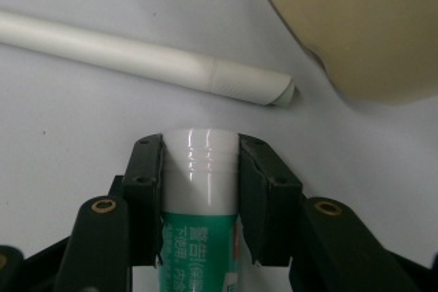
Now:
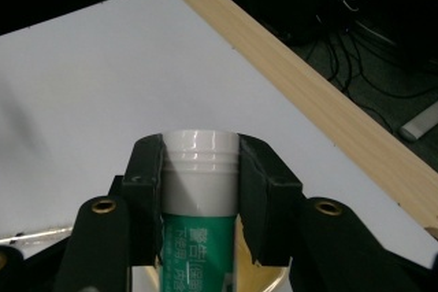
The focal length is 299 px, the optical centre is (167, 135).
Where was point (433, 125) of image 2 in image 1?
out of view
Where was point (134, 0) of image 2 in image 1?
out of view
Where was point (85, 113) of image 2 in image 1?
out of view
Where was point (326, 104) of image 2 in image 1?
out of view
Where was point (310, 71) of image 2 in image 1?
out of view
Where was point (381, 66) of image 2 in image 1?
out of view
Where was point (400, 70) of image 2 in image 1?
out of view
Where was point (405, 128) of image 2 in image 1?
out of view
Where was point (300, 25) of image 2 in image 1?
out of view
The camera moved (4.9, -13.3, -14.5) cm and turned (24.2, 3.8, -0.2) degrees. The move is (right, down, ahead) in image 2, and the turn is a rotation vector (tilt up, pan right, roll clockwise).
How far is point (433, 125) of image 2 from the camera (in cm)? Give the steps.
Match in image 1: out of view, so can't triangulate
Depth by eye ≈ 122.5 cm
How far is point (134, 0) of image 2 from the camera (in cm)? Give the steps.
Match in image 1: out of view, so can't triangulate
Depth by eye ≈ 51.3 cm
